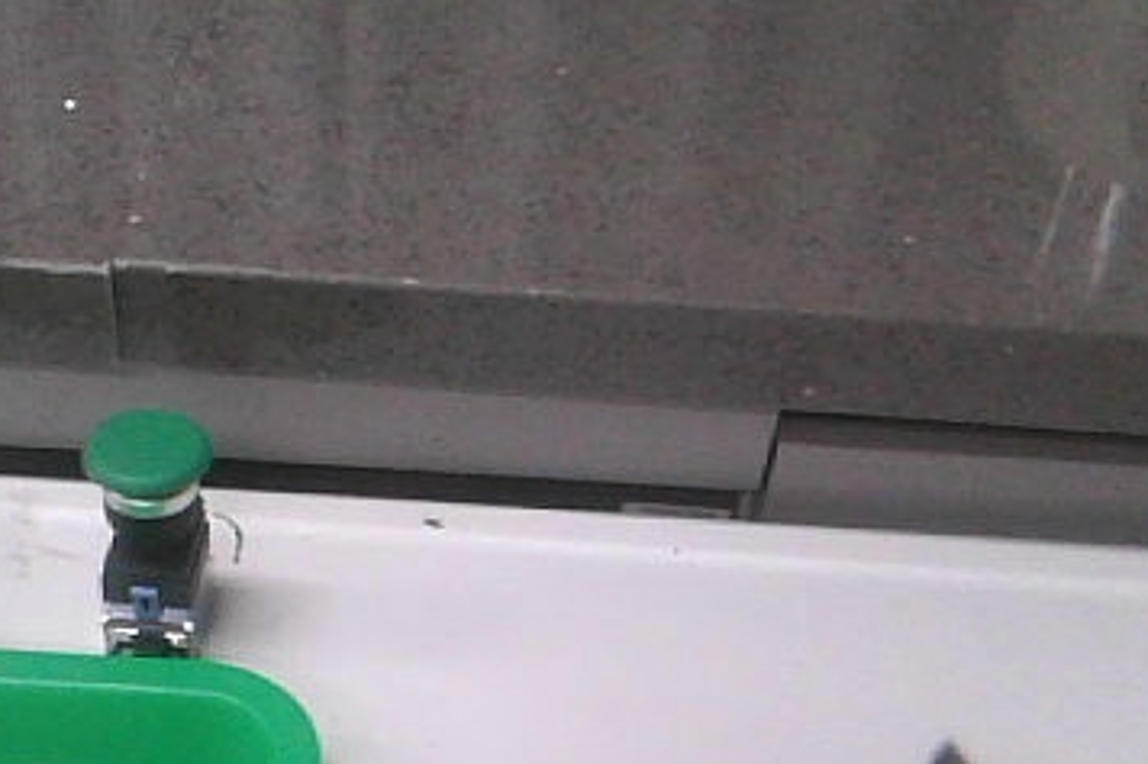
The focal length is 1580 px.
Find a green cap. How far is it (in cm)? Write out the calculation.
Position in the image: (149, 452)
Endpoints: (85, 454), (211, 454)
Apparent size = 211 − 85 = 126 px
Real size ≈ 3.7 cm
Distance from the camera = focal length × real size / apparent size = 1580 × 3.7 / 126 = 46.4 cm
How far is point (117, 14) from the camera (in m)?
0.653
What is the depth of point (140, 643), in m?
0.500
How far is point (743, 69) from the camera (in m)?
0.636
